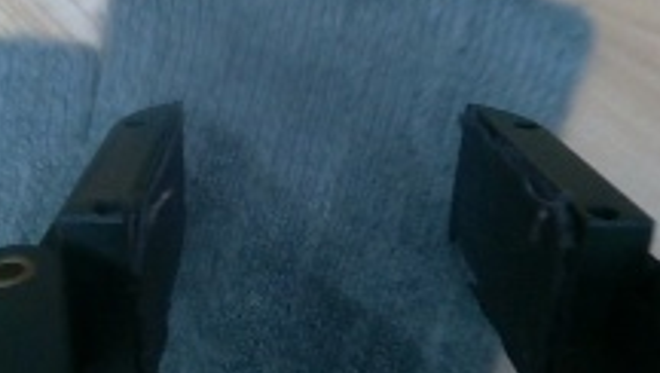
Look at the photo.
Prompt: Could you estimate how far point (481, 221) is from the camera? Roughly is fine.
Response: 9 cm.

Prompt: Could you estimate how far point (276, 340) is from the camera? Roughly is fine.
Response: 9 cm.

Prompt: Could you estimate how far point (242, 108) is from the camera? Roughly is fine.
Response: 10 cm.

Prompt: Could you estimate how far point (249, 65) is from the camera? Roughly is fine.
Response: 10 cm.

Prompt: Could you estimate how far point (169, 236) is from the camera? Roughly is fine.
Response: 8 cm.

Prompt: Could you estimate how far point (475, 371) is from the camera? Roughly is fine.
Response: 9 cm.

